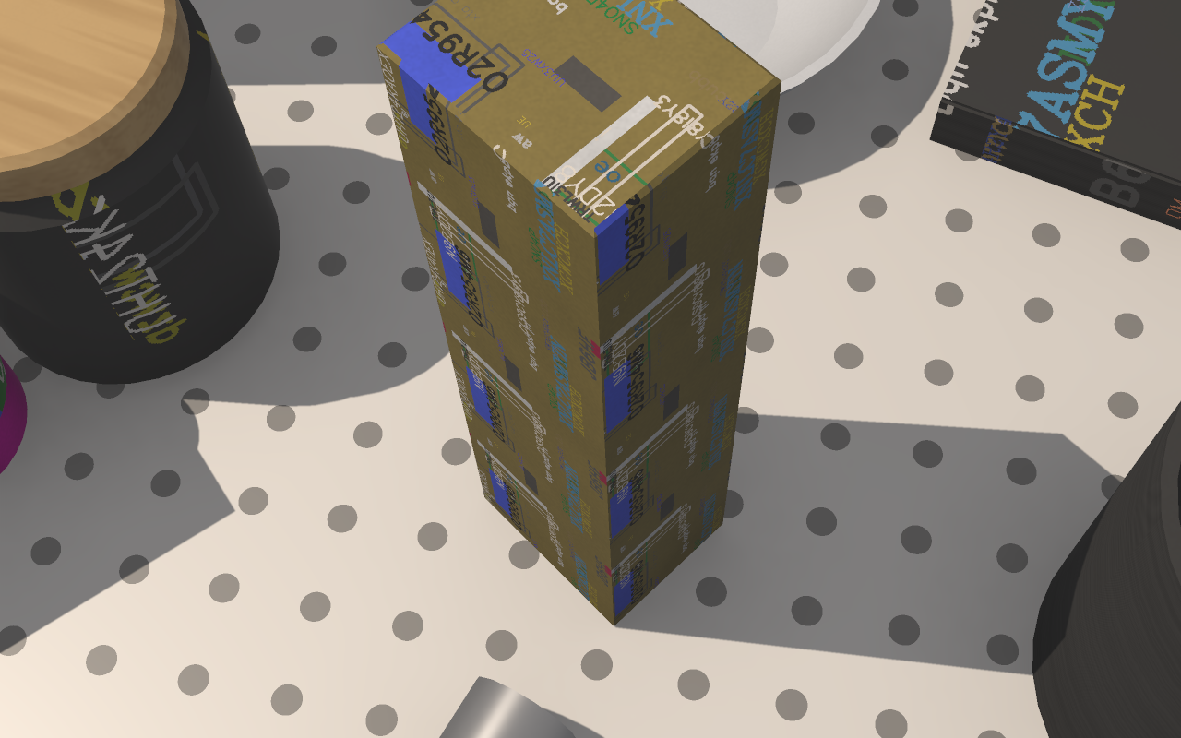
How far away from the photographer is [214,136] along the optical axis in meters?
0.356

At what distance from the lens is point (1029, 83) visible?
419 millimetres

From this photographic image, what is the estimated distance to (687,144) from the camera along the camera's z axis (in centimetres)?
21.9

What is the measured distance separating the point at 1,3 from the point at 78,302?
6.9 centimetres

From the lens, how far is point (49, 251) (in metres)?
0.342

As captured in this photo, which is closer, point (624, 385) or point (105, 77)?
point (624, 385)

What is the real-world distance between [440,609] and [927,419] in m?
0.131

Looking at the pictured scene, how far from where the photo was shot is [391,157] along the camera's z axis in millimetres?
437

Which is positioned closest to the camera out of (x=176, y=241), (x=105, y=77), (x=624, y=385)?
(x=624, y=385)

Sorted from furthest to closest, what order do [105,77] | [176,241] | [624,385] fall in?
[176,241] → [105,77] → [624,385]

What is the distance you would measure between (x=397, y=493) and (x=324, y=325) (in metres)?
0.053

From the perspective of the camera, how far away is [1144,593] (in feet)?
0.942

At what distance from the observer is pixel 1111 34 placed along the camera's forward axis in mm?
425

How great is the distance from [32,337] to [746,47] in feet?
0.684

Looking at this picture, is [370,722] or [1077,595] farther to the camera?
[370,722]

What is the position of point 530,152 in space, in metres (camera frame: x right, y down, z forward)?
(-0.008, -0.030, 0.219)

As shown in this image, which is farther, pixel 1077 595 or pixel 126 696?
pixel 126 696

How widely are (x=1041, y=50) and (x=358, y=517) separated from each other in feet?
0.723

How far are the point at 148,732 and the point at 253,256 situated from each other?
119 mm

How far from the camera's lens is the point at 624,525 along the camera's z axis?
0.321 meters

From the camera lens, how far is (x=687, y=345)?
0.273 metres

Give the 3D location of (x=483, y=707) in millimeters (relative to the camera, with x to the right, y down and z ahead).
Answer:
(-23, 74, 342)

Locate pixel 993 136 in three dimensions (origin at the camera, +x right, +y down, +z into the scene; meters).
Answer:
(0.108, -0.063, 0.420)
